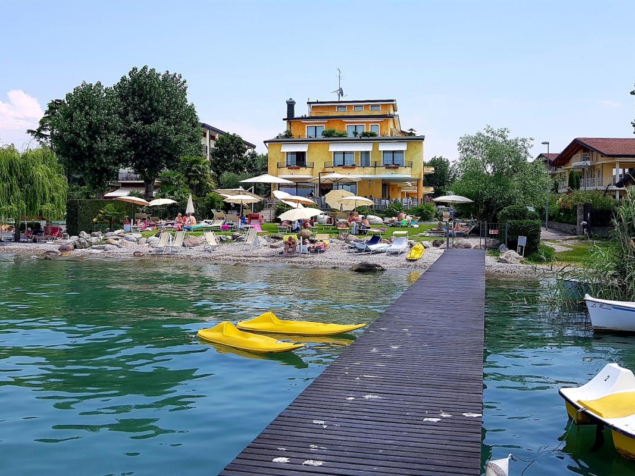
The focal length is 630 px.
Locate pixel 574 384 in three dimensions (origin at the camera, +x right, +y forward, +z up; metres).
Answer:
(3.89, 9.55, -2.21)

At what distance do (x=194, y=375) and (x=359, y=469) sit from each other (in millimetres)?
5142

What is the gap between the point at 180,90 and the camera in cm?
5193

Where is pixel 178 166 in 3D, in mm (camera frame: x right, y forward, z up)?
(-11300, 51771, 5846)

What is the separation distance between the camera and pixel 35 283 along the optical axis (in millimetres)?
20482

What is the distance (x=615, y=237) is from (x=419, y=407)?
361 inches

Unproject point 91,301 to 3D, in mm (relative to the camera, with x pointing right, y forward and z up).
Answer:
(-6038, 16983, -1693)

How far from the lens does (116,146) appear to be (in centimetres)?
4637

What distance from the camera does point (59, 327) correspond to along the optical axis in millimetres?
13508

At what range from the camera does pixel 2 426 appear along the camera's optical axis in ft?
25.3

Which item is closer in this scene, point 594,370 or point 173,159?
point 594,370

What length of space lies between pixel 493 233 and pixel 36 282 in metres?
19.0

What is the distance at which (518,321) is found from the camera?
14541 mm

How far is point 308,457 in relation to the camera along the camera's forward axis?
5493mm

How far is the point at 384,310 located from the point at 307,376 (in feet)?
19.7

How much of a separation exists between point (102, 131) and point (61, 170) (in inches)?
414

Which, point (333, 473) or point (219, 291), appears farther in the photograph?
point (219, 291)

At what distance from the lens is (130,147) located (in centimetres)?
4924

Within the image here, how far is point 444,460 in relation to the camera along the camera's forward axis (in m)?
5.47

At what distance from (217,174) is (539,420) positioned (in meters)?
66.4

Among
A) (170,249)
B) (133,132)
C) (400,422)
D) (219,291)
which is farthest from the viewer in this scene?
(133,132)

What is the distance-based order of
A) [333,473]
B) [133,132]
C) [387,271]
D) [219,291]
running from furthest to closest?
1. [133,132]
2. [387,271]
3. [219,291]
4. [333,473]

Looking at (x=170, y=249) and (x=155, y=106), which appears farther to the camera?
(x=155, y=106)
